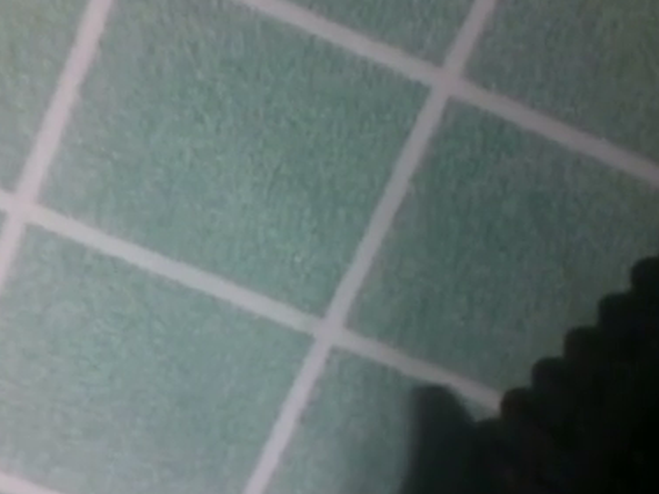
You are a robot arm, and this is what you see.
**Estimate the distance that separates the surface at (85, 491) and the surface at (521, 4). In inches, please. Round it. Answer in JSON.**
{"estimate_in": 4}

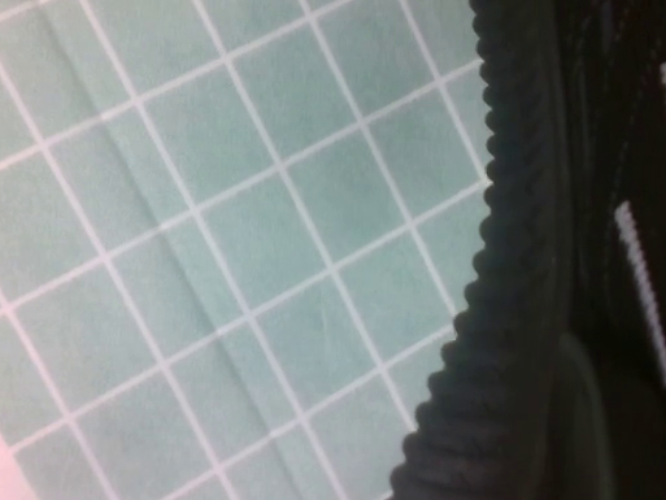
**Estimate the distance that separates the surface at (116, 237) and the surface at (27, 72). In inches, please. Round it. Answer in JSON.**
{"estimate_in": 3}

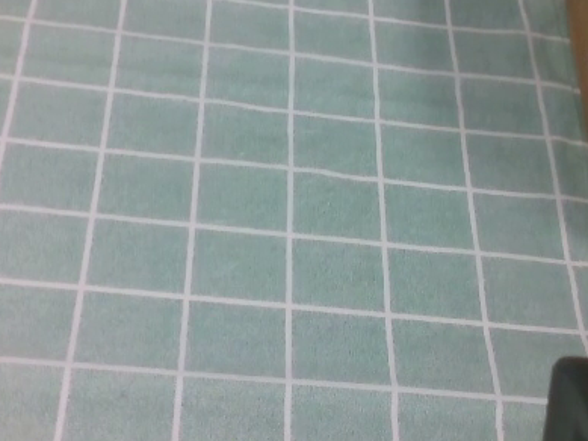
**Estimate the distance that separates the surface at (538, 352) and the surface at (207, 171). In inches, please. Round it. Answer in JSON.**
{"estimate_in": 7}

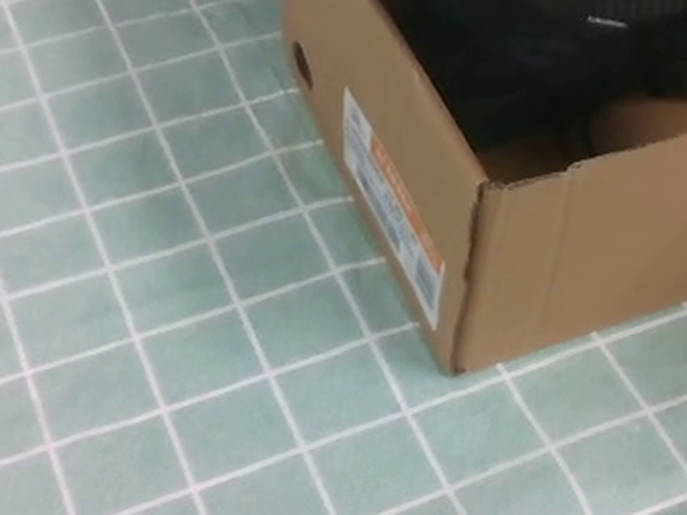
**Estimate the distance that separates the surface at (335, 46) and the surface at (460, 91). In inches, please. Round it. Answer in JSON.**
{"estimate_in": 3}

